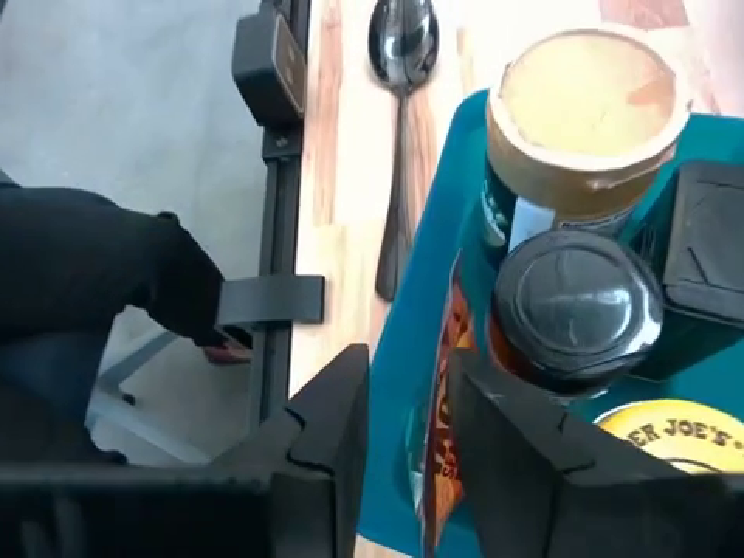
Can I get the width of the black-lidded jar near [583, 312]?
4.2 cm

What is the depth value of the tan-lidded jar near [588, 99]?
15.4 cm

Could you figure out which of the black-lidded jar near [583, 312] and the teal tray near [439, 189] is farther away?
The teal tray

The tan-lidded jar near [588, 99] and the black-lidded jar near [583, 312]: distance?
6.8 cm

